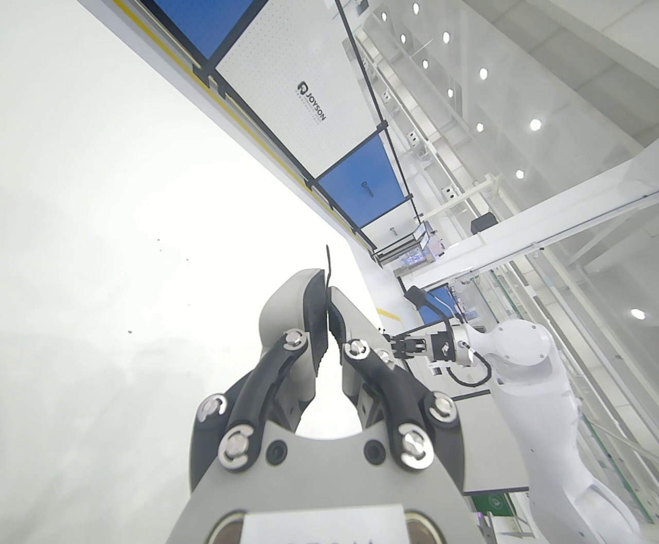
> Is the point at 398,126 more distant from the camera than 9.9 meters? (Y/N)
N
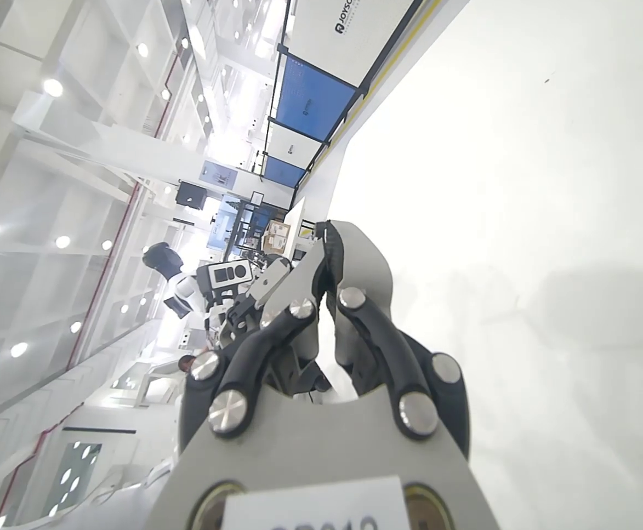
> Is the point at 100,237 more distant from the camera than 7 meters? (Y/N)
N
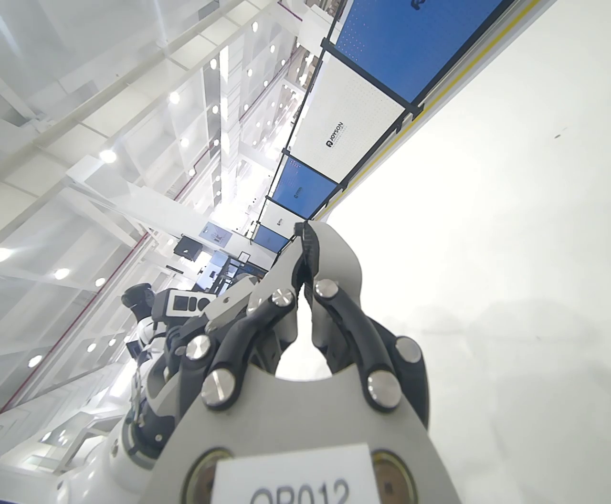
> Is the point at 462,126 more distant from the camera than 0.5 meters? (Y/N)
N
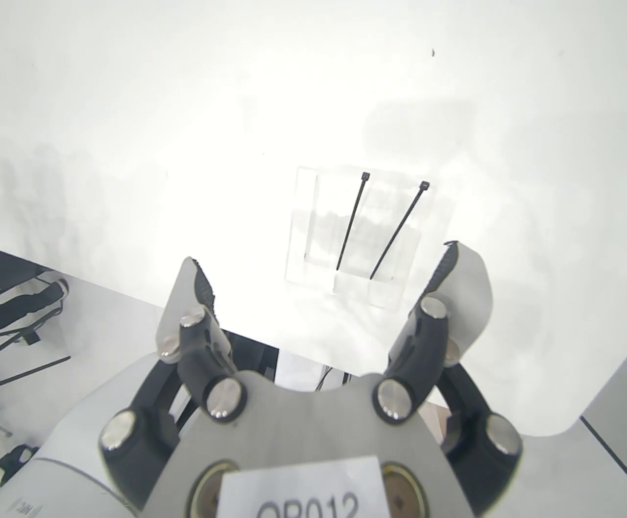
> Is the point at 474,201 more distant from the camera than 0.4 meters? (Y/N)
N
